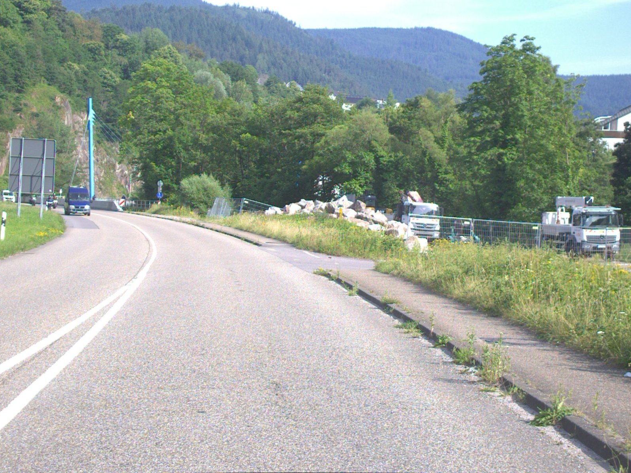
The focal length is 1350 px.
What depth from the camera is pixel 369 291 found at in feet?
82.5

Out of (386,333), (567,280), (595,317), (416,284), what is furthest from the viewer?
(416,284)

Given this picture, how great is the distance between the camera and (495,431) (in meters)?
9.75

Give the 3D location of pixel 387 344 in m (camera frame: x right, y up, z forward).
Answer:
(0.85, -1.26, 15.95)

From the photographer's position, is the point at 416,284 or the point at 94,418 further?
the point at 416,284

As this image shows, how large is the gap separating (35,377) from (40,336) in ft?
12.9

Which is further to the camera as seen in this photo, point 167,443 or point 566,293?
point 566,293

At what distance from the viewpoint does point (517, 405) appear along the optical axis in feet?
36.2

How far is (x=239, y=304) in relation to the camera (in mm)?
22060

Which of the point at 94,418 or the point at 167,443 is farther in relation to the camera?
the point at 94,418

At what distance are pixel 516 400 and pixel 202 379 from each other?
9.75 ft

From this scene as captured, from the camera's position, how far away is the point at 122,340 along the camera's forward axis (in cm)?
1595

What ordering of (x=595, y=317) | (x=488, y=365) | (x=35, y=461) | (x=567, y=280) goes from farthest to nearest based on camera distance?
(x=567, y=280) → (x=595, y=317) → (x=488, y=365) → (x=35, y=461)

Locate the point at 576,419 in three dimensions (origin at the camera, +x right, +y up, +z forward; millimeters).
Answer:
(1860, -1294, 9658)

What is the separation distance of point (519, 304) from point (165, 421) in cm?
1024

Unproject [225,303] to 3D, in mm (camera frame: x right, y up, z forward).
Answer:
(-1490, -1105, 22298)

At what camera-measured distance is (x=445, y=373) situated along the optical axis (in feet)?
43.4

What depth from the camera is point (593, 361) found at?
13.8m

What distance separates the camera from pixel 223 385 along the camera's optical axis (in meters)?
12.1

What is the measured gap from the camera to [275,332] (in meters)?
17.4

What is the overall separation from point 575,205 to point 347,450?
72.4m

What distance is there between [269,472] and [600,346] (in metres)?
6.94

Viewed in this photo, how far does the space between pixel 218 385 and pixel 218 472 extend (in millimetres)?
3950
